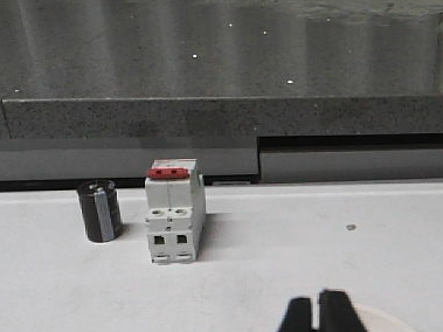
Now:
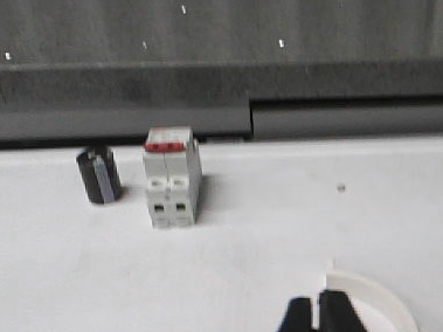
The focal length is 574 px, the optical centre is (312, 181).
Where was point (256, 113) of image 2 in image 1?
[264, 154]
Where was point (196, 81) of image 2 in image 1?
[204, 117]
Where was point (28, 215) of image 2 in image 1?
[23, 250]
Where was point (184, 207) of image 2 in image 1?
[185, 239]
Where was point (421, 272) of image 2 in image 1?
[438, 308]
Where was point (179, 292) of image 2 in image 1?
[177, 326]
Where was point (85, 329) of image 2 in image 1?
out of view
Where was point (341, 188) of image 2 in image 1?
[351, 227]
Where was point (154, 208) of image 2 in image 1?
[154, 240]
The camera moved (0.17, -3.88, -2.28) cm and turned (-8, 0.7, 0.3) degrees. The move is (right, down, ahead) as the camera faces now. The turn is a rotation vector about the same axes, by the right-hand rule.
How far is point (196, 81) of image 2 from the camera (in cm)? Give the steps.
In image 1: (204, 117)
Lens distortion: small
With the camera's turn undone = (204, 117) rotated by (8, -0.7, -0.3) degrees = (193, 34)
Disparity in y = 34 - 81 = -47 px
Pixels from centre = 34 - 181 = -147 px
Depth = (focal length · move down - pixels from centre · move ahead) / disparity = (574 · (-3.88) - (-147) · (-2.28)) / (-47) = (-2227.12 - 335.16) / (-47) = -2562.28 / (-47) = 54.5 cm
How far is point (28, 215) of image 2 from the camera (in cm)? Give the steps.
In image 1: (23, 250)
Lens distortion: small
With the camera's turn undone = (23, 250) rotated by (8, -0.7, -0.3) degrees = (16, 171)
Disparity in y = 171 - 215 = -44 px
Pixels from centre = 171 - 181 = -10 px
Depth = (focal length · move down - pixels from centre · move ahead) / disparity = (574 · (-3.88) - (-10) · (-2.28)) / (-44) = (-2227.12 - 22.8) / (-44) = -2249.92 / (-44) = 51.1 cm
